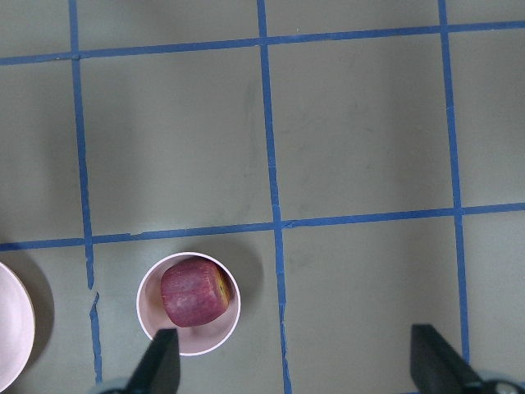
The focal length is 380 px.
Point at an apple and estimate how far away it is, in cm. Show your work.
Location: (194, 286)
Edges: (184, 260), (206, 324)
Size in pixels = √((206 − 184)² + (324 − 260)²) = 68 px
Actual size ≈ 7.7 cm
Distance = focal length × actual size ÷ size in pixels = 380 × 7.7 ÷ 68 = 43.0 cm
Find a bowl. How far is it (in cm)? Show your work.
Location: (199, 340)
Edges: (143, 278), (235, 326)
Size in pixels = √((235 − 143)² + (326 − 278)²) = 104 px
Actual size ≈ 12.0 cm
Distance = focal length × actual size ÷ size in pixels = 380 × 12.0 ÷ 104 = 43.8 cm
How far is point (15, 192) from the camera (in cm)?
48.3
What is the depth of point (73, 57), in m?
0.482
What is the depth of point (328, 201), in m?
0.489
